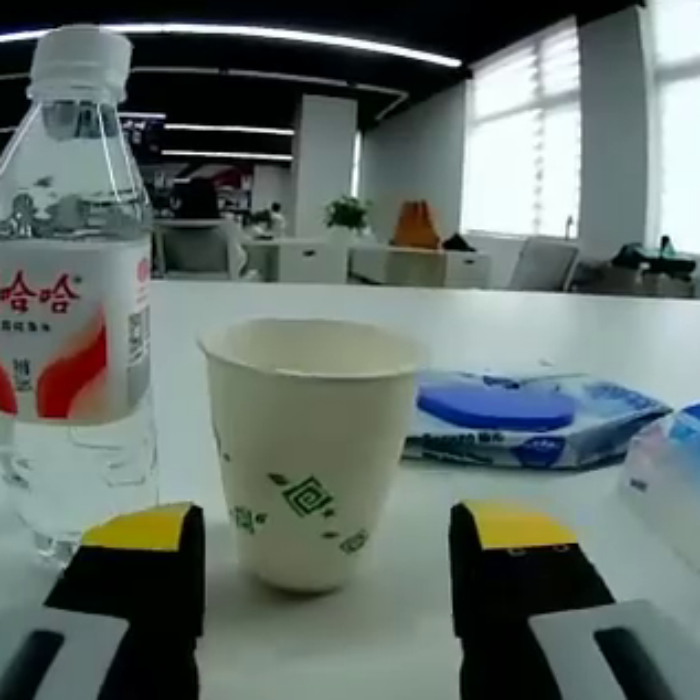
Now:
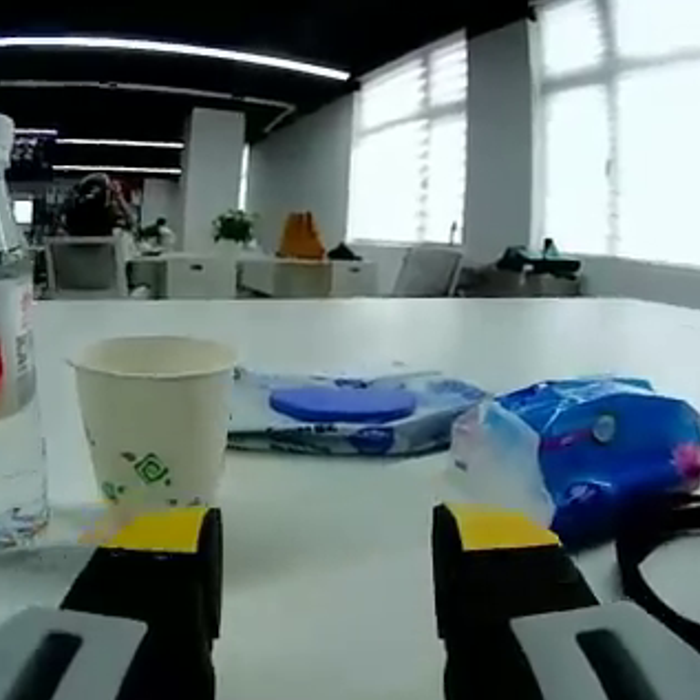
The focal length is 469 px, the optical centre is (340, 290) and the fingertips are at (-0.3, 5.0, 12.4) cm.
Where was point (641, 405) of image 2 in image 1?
out of view
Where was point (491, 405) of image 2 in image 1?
[680, 417]
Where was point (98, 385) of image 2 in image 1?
[237, 383]
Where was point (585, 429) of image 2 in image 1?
out of view
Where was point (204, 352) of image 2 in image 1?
[367, 342]
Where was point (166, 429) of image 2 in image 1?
[333, 447]
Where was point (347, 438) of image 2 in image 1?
[513, 448]
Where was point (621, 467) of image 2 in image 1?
out of view
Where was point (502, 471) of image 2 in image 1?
[692, 494]
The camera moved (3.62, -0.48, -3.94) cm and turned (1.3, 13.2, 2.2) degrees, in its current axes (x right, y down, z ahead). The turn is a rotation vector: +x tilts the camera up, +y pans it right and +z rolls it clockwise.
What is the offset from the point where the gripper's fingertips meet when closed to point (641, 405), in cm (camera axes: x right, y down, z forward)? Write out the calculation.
In image 1: out of view, so can't triangulate
Estimated depth ≈ 21.5 cm
Right of the camera ≈ 16.7 cm
Down from the camera ≈ 6.3 cm
From the fingertips = (right, down, depth) − fingertips = (16.7, 6.3, 21.5) − (-0.3, 5.0, 12.4) = (17.0, 1.3, 9.1) cm
If I closed now, would that point be between the fingertips? no
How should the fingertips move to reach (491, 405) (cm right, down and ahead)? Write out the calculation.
In image 1: (680, 417)
Lens distortion: too large to triangulate
Estimated depth ≈ 23.4 cm
Right of the camera ≈ 8.0 cm
Down from the camera ≈ 6.1 cm
From the fingertips = (right, down, depth) − fingertips = (8.0, 6.1, 23.4) − (-0.3, 5.0, 12.4) = (8.3, 1.1, 11.0) cm
If I closed now, would that point be between the fingertips? no
